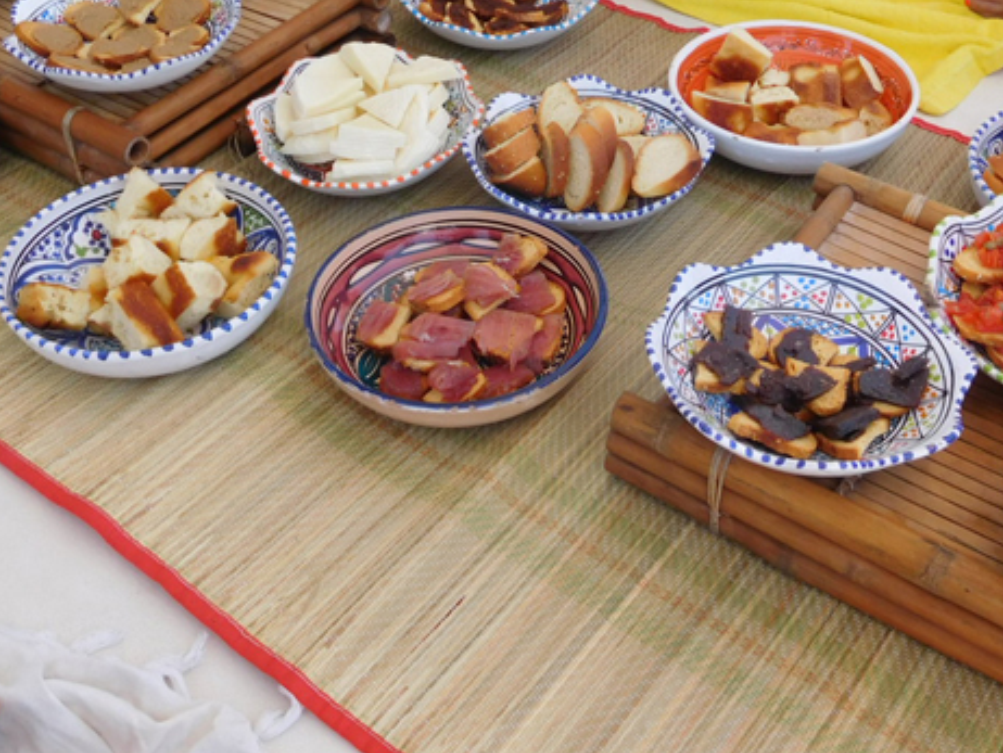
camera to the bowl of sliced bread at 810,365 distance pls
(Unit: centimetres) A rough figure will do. The depth is 77 cm.
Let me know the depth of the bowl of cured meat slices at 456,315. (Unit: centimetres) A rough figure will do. Roughly 86 cm.
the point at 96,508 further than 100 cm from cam Nope
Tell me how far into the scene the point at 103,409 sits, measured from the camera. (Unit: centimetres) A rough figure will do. Somewhere near 87 cm.
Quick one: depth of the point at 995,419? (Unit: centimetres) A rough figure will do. The camera is 82 cm from the point at 995,419.
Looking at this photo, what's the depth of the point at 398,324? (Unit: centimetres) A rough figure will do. Somewhere near 84 cm.
